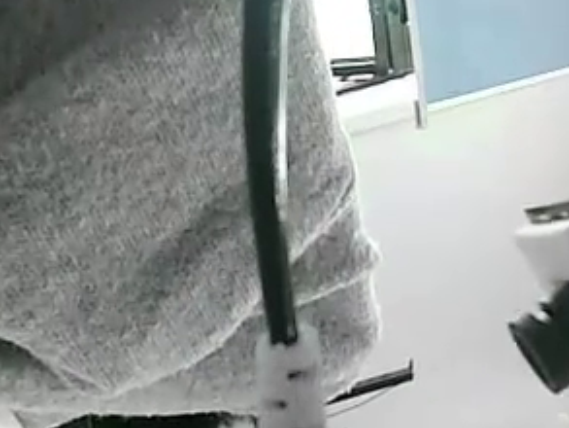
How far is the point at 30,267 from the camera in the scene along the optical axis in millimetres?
376

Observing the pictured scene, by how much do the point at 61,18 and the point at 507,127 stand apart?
92.57 inches

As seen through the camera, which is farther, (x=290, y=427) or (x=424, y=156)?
(x=424, y=156)

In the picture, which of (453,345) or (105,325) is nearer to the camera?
(105,325)

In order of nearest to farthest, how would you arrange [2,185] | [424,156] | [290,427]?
[290,427]
[2,185]
[424,156]

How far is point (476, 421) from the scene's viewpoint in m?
3.091

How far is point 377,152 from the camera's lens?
8.533 ft

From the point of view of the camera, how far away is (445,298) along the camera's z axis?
3.003 metres

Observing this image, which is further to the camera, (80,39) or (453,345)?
(453,345)

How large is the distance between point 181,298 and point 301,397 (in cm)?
29.6

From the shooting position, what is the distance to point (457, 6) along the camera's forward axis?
234.5cm

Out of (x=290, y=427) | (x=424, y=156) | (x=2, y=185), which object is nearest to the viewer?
(x=290, y=427)

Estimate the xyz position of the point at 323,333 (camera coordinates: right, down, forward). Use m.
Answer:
(0.022, 0.067, 0.491)

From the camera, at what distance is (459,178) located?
270.1 cm

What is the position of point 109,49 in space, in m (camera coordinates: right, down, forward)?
(-0.072, -0.068, 0.377)

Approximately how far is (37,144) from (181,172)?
0.061m

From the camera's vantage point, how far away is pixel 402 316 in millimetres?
3018

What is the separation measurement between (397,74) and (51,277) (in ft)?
7.083

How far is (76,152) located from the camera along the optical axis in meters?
0.377

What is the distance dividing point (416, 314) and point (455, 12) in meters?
1.103

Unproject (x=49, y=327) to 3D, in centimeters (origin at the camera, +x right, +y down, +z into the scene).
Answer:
(-10.1, 4.9, 38.3)

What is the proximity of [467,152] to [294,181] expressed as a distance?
7.535ft

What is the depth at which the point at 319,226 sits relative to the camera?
0.435 metres
